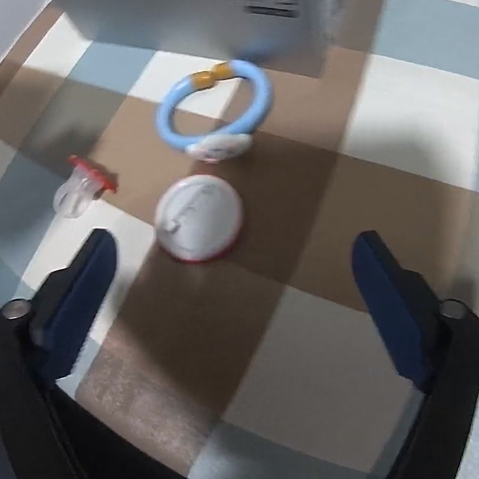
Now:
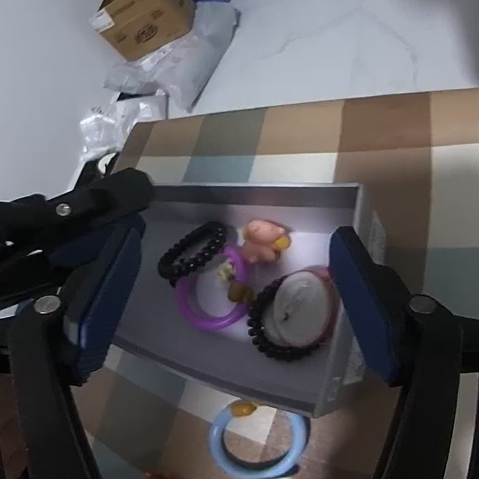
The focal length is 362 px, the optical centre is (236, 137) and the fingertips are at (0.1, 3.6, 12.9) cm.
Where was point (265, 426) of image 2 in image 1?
[222, 101]
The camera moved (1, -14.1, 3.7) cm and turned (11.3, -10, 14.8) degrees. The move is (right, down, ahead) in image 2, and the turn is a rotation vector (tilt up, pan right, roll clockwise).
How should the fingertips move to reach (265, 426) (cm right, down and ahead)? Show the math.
Match in image 1: (222, 101)
Lens distortion: too large to triangulate
Estimated depth ~ 14.8 cm
Right of the camera ~ 1.5 cm
Down from the camera ~ 15.6 cm
Offset = (right, down, depth) - fingertips = (1.5, 15.6, 14.8) - (0.1, 3.6, 12.9) = (1.4, 12.0, 1.9) cm
If I closed now, would that point be between the fingertips? no
